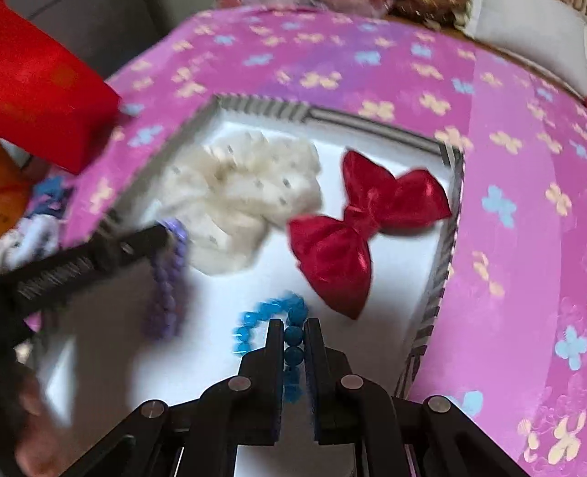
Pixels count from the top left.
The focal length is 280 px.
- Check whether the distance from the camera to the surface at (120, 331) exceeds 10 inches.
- No.
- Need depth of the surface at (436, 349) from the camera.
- ~6 inches.
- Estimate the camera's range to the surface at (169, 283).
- ~7 inches.
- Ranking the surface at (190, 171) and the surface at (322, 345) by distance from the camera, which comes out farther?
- The surface at (190, 171).
